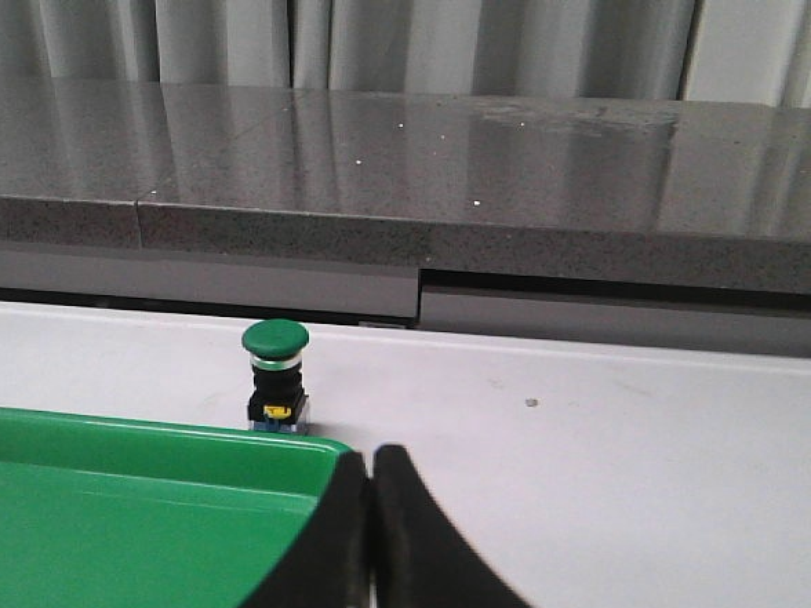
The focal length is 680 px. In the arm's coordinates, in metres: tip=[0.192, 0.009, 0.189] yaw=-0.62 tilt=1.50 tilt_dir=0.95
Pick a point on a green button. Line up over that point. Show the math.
Green button: at (273, 338)
Where the gripper would land: below the image
Gap right in the image: about -0.055 m
Gap up in the image: about 0.253 m
Image right, in the arm's axes = (cos(yaw), sin(yaw)) = (cos(-0.62), sin(-0.62)) = (0.814, -0.581)
Image up, in the arm's axes = (-sin(yaw), cos(yaw)) = (0.581, 0.814)
Move = gap right * image right + gap up * image up = -0.055 * (0.814, -0.581) + 0.253 * (0.581, 0.814) = (0.102, 0.238) m
Goal = tip + move = (0.192, 0.009) + (0.102, 0.238) = (0.294, 0.247) m
Distance to move = sqrt(0.102^2 + 0.238^2) = 0.259 m
Already lined up (within 0.02 m)? 0.259 >= 0.02, so no
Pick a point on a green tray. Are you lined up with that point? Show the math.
Green tray: at (91, 538)
Where the gripper would land: below the image
Gap right in the image: about -0.141 m
Gap up in the image: about 0.177 m
Image right, in the arm's axes = (cos(yaw), sin(yaw)) = (cos(-0.62), sin(-0.62)) = (0.814, -0.581)
Image up, in the arm's axes = (-sin(yaw), cos(yaw)) = (0.581, 0.814)
Move = gap right * image right + gap up * image up = -0.141 * (0.814, -0.581) + 0.177 * (0.581, 0.814) = (-0.012, 0.226) m
Goal = tip + move = (0.192, 0.009) + (-0.012, 0.226) = (0.180, 0.235) m
Distance to move = sqrt((-0.012)^2 + 0.226^2) = 0.226 m
Lined up (within 0.02 m)? 0.226 >= 0.02, so no
